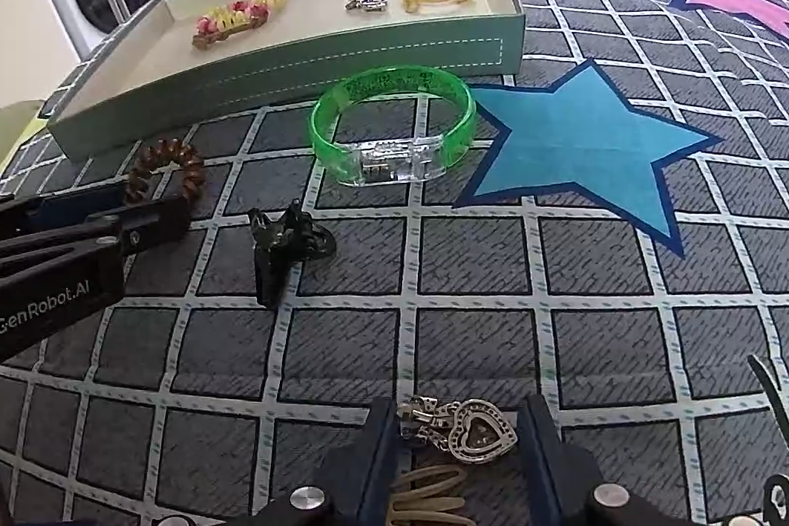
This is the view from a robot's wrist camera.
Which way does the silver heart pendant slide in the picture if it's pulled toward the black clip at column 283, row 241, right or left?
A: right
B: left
B
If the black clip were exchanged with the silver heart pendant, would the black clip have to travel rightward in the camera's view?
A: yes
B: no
A
